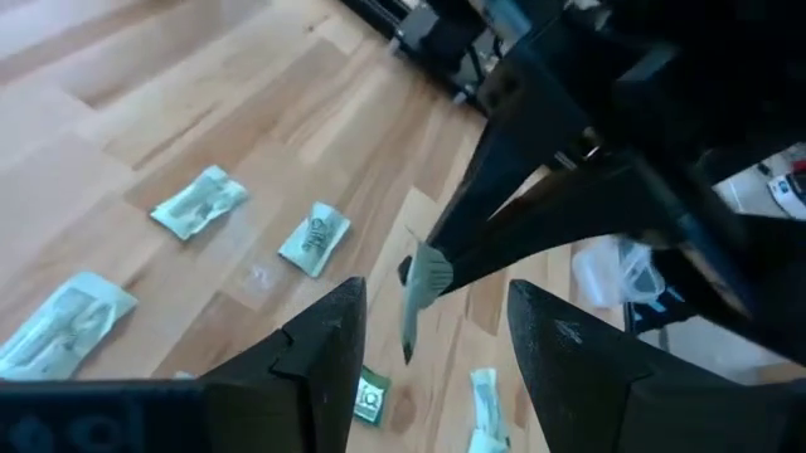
To get the green packet at (373, 384) straight ahead of the gripper, up or down in its camera view?
[A] up [B] down
=> B
Is the pale green-and-white packet at (214, 194) beyond where the jaws end up after a 7 cm advance along their pointing direction?
[A] No [B] Yes
=> B
What is the depth gap between the gripper fingertips and the green packet at (373, 384), along the approach direction only?
[A] 13 cm [B] 25 cm
=> A
